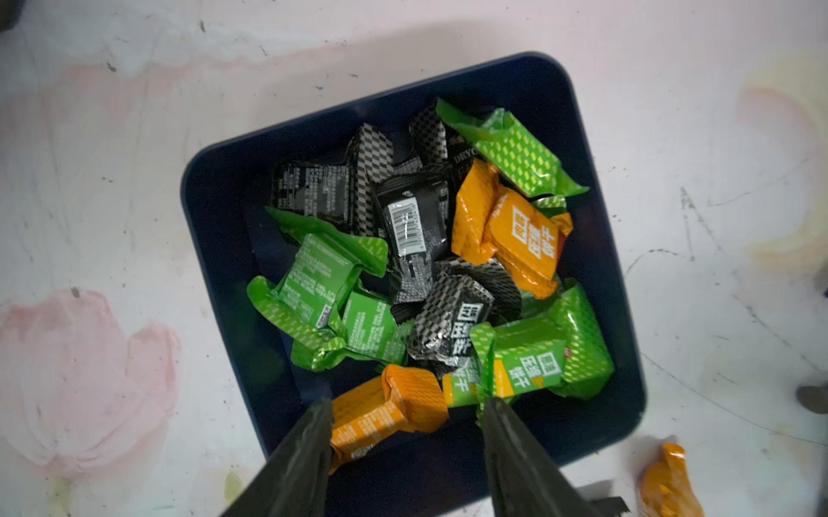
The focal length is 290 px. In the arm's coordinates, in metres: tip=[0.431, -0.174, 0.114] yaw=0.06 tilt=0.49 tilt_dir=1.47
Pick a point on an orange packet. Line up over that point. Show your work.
Orange packet: at (390, 412)
Where the gripper would land: (398, 345)
Error right in the picture ≈ -0.005 m
Error up in the picture ≈ -0.032 m
Picture right, in the arm's axes = (cos(yaw), sin(yaw)) = (cos(0.06), sin(0.06)) = (0.998, 0.060)
Picture up, in the arm's axes = (-sin(yaw), cos(yaw)) = (-0.060, 0.998)
Move = error right × picture right + error up × picture up = -0.005 × (0.998, 0.060) + (-0.032) × (-0.060, 0.998) = (-0.003, -0.032) m
New position = tip + move = (0.431, -0.174) + (-0.003, -0.032) = (0.428, -0.206) m
Distance to move = √((-0.003)² + (-0.032)²) = 0.032 m
Lined up already (within 0.02 m)? 0.032 ≥ 0.02, so no
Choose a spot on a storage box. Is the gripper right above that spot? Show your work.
Storage box: at (215, 233)
Where the gripper would land: (398, 345)
Error right in the picture ≈ -0.089 m
Error up in the picture ≈ 0.059 m
Picture right, in the arm's axes = (cos(yaw), sin(yaw)) = (cos(0.06), sin(0.06)) = (0.998, 0.060)
Picture up, in the arm's axes = (-sin(yaw), cos(yaw)) = (-0.060, 0.998)
Move = error right × picture right + error up × picture up = -0.089 × (0.998, 0.060) + 0.059 × (-0.060, 0.998) = (-0.092, 0.054) m
New position = tip + move = (0.431, -0.174) + (-0.092, 0.054) = (0.339, -0.120) m
Distance to move = √((-0.092)² + 0.054²) = 0.107 m
Lined up (within 0.02 m)? 0.107 ≥ 0.02, so no
